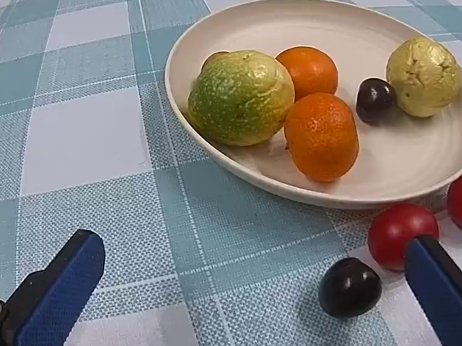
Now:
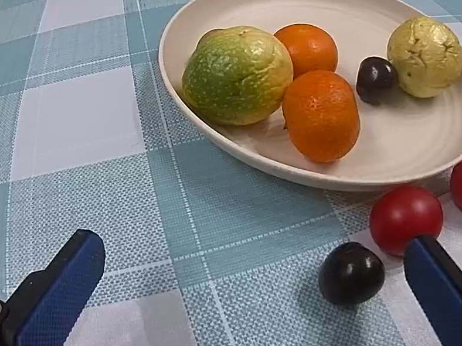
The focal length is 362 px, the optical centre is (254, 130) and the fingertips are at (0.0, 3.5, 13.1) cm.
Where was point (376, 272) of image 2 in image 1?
[373, 286]
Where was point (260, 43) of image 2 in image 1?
[263, 67]
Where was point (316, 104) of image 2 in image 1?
[317, 125]
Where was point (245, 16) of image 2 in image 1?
[248, 37]
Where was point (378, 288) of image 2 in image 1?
[376, 301]
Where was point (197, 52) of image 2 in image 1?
[202, 75]
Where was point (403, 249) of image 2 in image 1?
[400, 263]
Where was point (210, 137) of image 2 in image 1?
[214, 157]
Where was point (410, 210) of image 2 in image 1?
[407, 226]
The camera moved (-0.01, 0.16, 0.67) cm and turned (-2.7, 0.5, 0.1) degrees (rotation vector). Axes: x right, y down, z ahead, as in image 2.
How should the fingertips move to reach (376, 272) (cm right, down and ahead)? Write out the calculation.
Same point in image 1: (373, 286)
Lens distortion: too large to triangulate
Depth ≈ 11.5 cm
Right of the camera ≈ 4.3 cm
Down from the camera ≈ 5.0 cm
From the fingertips = (right, down, depth) − fingertips = (4.3, 5.0, 11.5) − (0.0, 3.5, 13.1) = (4.3, 1.5, -1.6) cm
Is that point where the fingertips would close? maybe
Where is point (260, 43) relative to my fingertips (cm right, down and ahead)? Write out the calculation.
Same point in image 1: (263, 67)
Lens distortion: small
With the camera's turn undone = (263, 67) rotated by (2.7, -0.5, -0.1) degrees = (260, 49)
Disparity in y = 49 − 43 = 6 px, too small to triangulate
Depth ≈ 15.8 cm
Right of the camera = (x − centre x) × depth / focal length = (260 − 254) × 15.8 / 362 = 0.3 cm
Down from the camera = (y − centre y) × depth / focal length = (43 − 130) × 15.8 / 362 = -3.8 cm
From the fingertips = (right, down, depth) − fingertips = (0.3, -3.8, 15.8) − (0.0, 3.5, 13.1) = (0.3, -7.3, 2.7) cm
Is that point where the fingertips would close? no
